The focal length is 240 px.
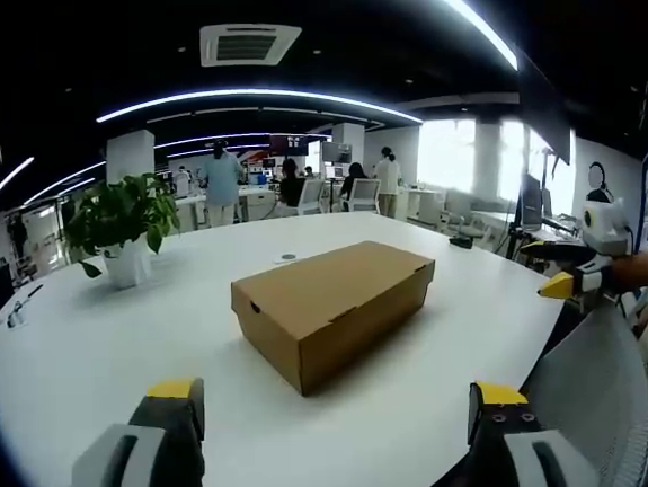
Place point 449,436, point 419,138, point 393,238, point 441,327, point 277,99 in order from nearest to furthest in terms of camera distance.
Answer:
point 449,436 < point 441,327 < point 393,238 < point 277,99 < point 419,138

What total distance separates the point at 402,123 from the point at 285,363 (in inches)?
245.83

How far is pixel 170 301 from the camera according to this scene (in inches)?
16.60

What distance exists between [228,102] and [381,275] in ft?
16.659

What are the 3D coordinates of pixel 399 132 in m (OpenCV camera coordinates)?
(1.844, -2.871, 5.349)

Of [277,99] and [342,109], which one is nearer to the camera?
[277,99]

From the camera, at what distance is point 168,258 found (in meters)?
0.677

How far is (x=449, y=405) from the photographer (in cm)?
19.6

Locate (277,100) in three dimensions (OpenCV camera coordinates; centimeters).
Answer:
(-99.0, -300.9, 426.5)

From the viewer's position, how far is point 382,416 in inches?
7.71

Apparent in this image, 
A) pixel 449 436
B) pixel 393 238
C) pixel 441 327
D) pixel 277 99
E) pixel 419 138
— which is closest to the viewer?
pixel 449 436

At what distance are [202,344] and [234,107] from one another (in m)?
5.294

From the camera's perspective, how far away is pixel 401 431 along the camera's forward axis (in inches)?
6.88

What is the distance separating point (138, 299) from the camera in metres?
0.421

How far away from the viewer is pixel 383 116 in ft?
16.676

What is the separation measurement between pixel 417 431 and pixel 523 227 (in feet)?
3.045

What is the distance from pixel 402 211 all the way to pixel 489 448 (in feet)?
14.162

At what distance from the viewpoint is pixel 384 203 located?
3698 mm

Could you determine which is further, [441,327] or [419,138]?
[419,138]

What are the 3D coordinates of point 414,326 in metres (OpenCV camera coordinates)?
(0.148, 0.134, 0.353)

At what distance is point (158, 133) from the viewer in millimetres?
4597

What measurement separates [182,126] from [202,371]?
21.354 ft

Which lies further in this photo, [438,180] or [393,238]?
[438,180]
